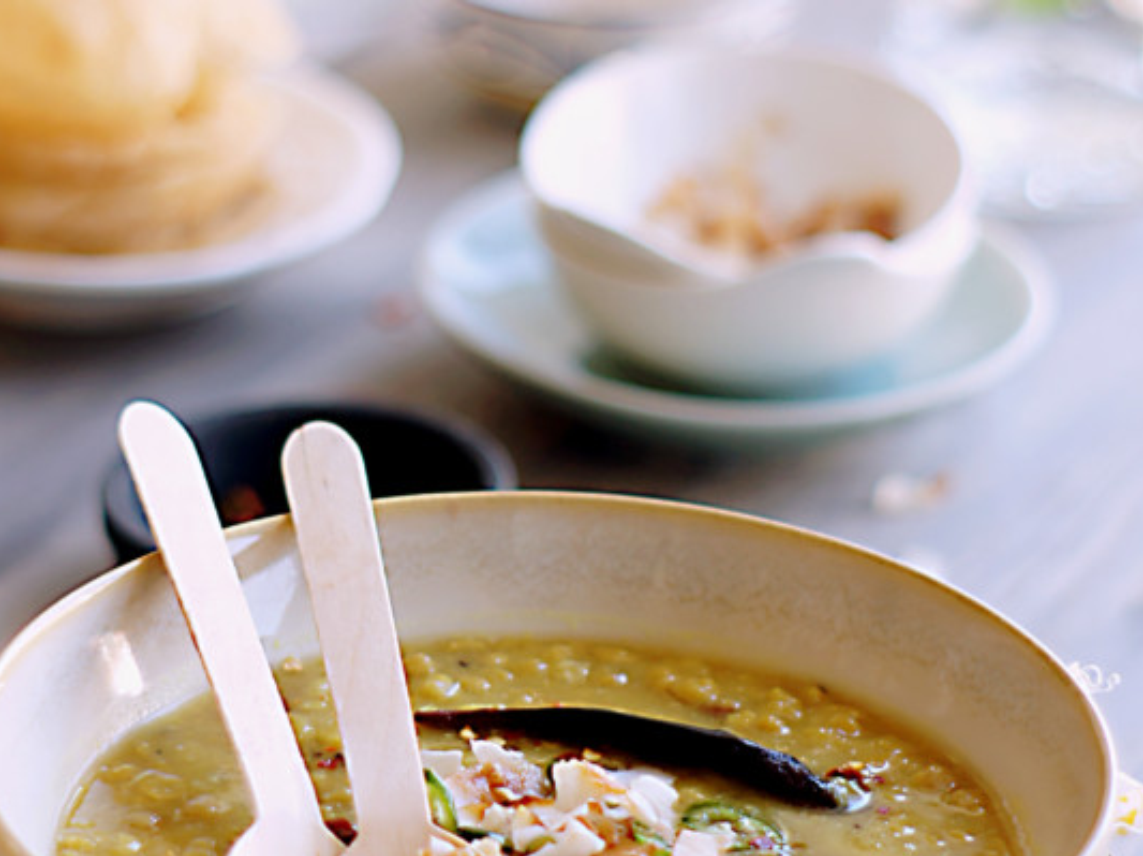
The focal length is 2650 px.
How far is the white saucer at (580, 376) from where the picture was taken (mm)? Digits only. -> 621
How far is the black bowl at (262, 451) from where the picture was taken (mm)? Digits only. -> 582
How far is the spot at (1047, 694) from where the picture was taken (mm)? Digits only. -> 442
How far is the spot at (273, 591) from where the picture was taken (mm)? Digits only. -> 470
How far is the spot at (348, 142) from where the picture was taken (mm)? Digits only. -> 732
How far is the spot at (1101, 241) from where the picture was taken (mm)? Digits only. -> 746
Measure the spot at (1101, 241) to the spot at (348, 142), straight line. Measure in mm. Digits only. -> 213
